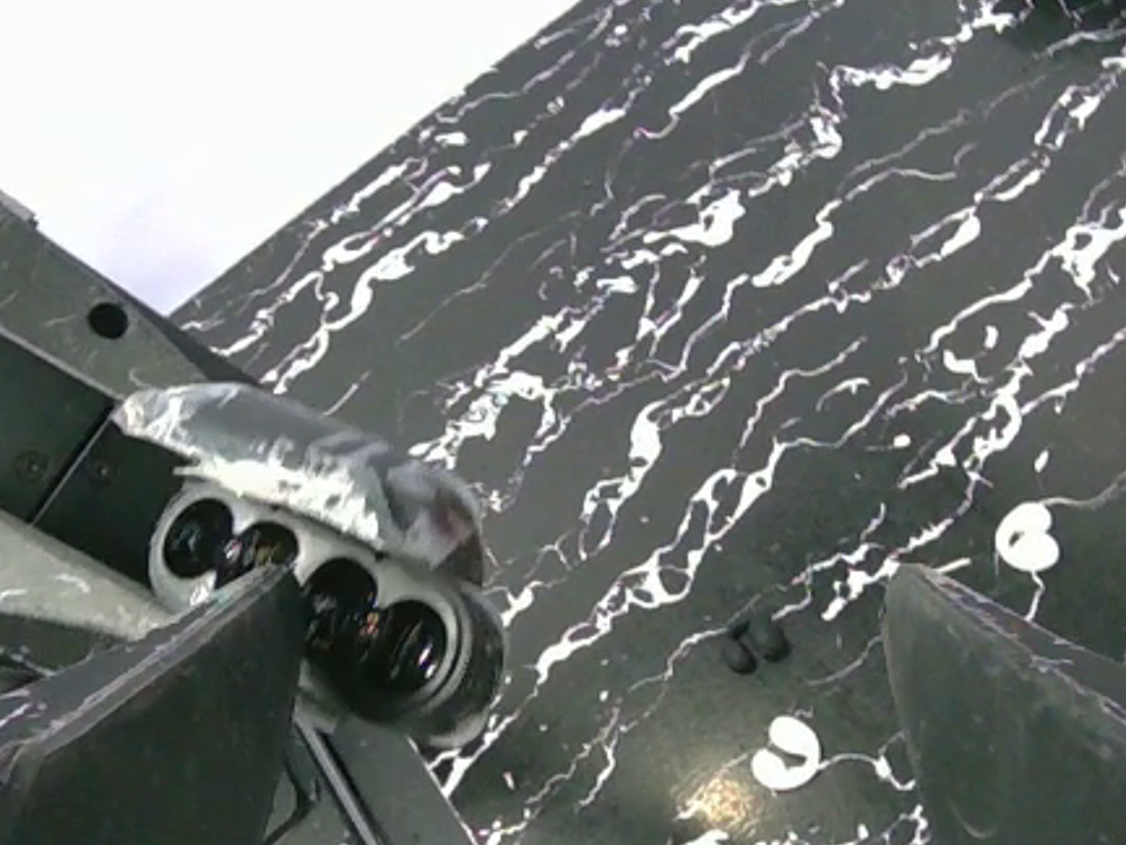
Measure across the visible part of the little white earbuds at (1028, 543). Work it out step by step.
Real size ≈ 2.9 cm
Edge pixels: (1028, 504), (1028, 572)
Apparent size = 572 − 504 = 68 px
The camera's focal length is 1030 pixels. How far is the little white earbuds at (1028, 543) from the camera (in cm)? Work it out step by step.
Distance from the camera = focal length × real size ÷ apparent size = 1030 × 2.9 ÷ 68 = 43.9 cm
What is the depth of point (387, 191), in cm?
66.6
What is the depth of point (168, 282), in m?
0.697
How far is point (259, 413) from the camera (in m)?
0.153
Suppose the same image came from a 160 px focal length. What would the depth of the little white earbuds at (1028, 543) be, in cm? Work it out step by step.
Distance from the camera = focal length × real size ÷ apparent size = 160 × 2.9 ÷ 68 = 6.8 cm
